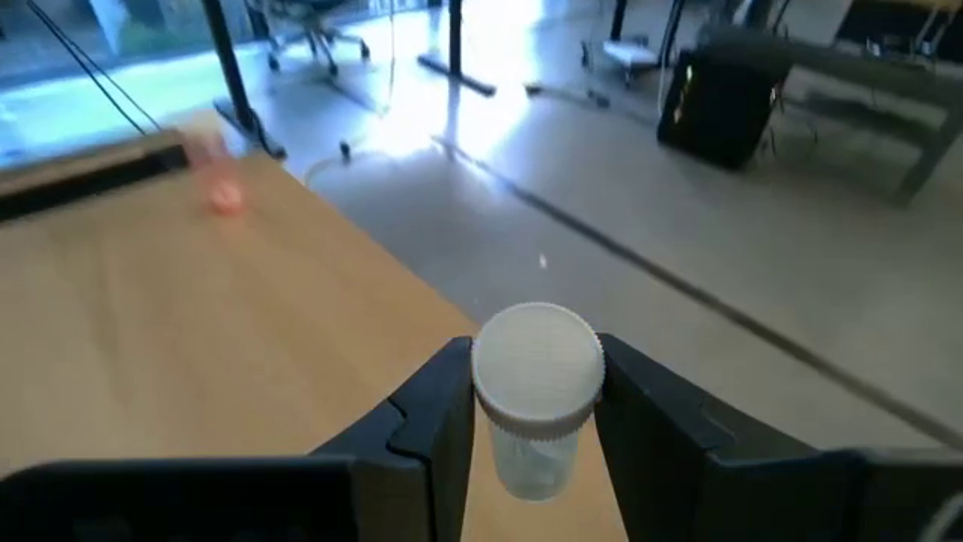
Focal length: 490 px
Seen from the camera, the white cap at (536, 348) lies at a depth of 9.2 centimeters.
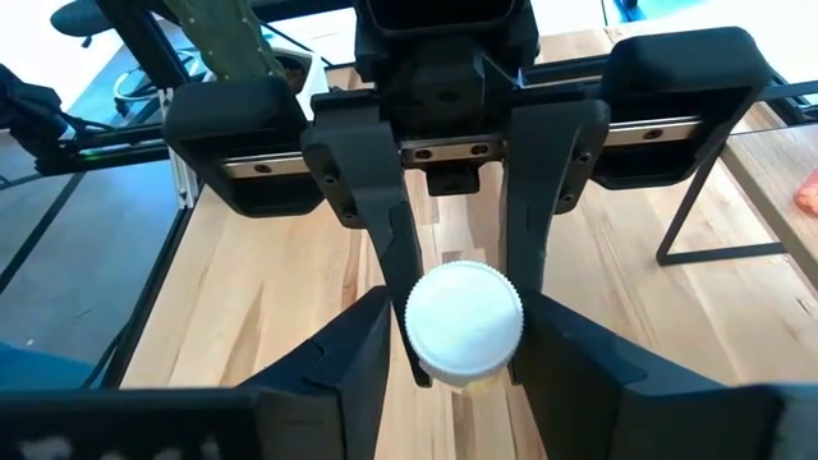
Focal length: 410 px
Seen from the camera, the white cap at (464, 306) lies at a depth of 8.8 centimeters.
